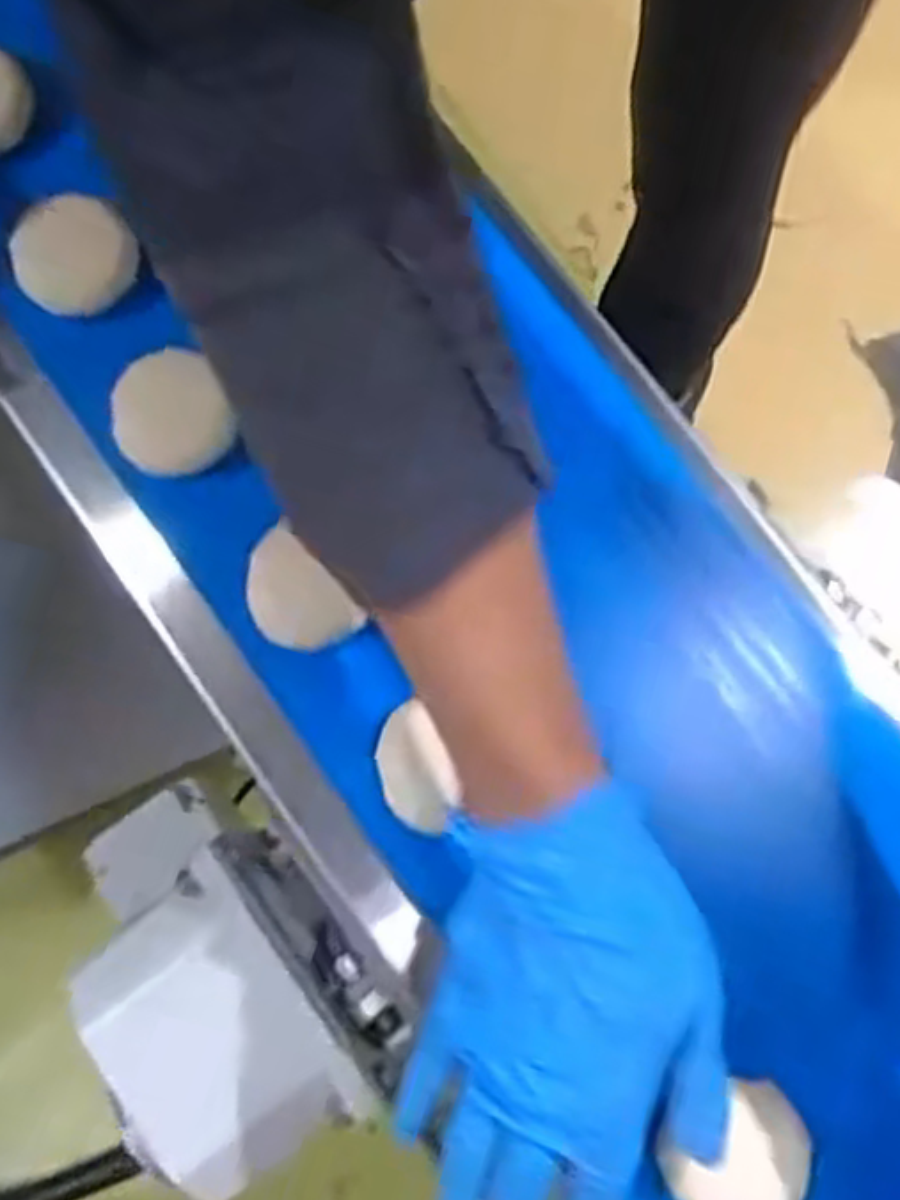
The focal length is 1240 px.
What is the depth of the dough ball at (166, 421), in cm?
51.8
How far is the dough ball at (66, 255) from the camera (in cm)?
52.7
